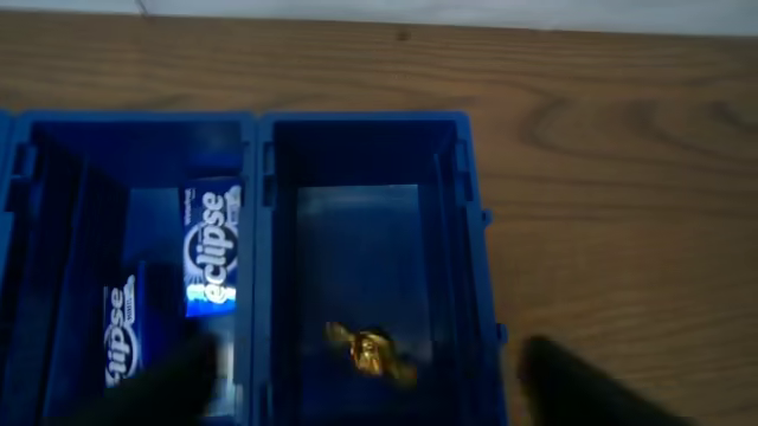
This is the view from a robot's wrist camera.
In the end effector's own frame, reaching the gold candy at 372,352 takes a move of 0.2in left, 3.7in down and 3.1in forward.
